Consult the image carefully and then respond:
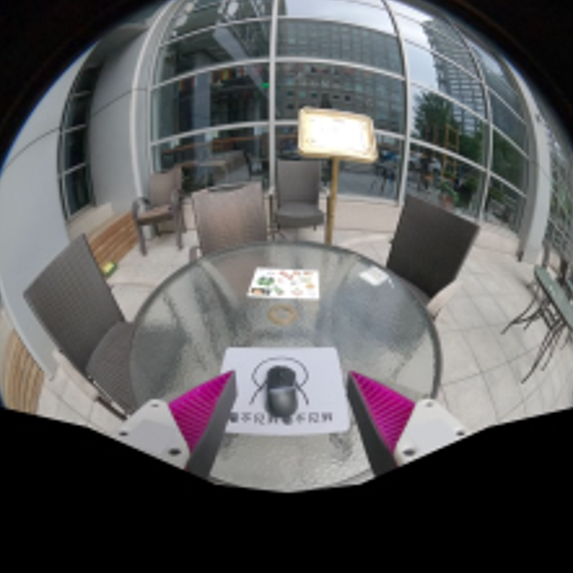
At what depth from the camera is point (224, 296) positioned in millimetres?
680

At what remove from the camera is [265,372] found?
18.53 inches

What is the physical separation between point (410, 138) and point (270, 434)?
329.5cm

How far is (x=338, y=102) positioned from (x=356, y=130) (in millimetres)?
1852

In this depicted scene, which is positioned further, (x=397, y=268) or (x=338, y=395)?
(x=397, y=268)

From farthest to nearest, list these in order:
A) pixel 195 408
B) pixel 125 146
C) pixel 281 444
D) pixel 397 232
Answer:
pixel 125 146
pixel 397 232
pixel 281 444
pixel 195 408

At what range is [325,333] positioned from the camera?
562 mm

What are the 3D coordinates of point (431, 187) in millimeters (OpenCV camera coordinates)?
(2188, -1491, 2657)

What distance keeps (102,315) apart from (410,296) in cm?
142.5

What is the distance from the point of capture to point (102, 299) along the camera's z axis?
89.8 cm

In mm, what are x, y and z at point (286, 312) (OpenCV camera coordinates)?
(0, 71, 623)

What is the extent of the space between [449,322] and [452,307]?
0.804ft

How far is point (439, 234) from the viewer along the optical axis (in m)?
1.04

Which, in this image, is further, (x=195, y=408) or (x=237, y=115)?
(x=237, y=115)

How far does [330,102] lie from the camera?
82.44 inches

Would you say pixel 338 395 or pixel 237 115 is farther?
pixel 237 115

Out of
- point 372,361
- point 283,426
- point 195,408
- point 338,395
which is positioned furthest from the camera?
point 372,361

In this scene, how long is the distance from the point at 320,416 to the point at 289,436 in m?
0.07

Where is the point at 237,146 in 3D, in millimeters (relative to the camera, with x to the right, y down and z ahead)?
(-670, -1894, 2596)

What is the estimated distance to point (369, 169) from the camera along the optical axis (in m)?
2.73

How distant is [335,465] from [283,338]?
329 mm

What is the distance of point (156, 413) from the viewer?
0.08 meters

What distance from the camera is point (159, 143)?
2423 millimetres
